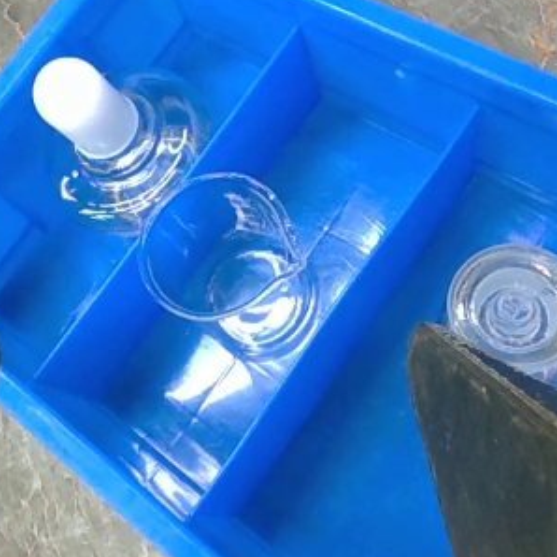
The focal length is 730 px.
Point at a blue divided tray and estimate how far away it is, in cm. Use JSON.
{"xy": [414, 150], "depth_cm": 32.6}
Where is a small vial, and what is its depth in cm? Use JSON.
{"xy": [518, 301], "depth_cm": 20.9}
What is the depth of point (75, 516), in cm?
32.4
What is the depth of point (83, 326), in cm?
28.9
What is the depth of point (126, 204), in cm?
31.0
